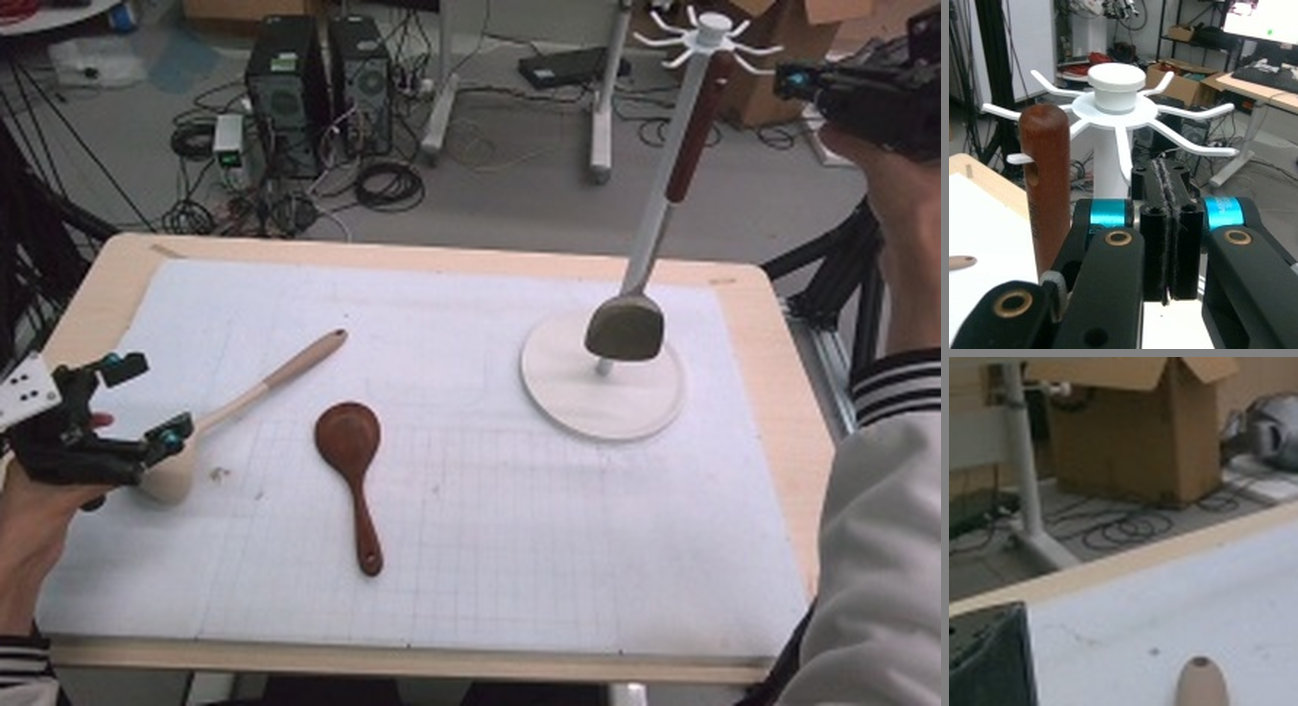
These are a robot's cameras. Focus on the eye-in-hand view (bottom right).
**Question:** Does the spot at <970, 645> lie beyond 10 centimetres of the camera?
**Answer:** No

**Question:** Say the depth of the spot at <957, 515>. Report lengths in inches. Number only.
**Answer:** 95.0

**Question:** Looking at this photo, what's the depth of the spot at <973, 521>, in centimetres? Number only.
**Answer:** 236.1

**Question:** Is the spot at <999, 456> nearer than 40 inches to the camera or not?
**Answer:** No

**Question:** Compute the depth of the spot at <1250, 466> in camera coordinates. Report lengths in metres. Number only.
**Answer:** 2.735

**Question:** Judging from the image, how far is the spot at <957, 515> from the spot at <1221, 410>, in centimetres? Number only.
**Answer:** 121.2

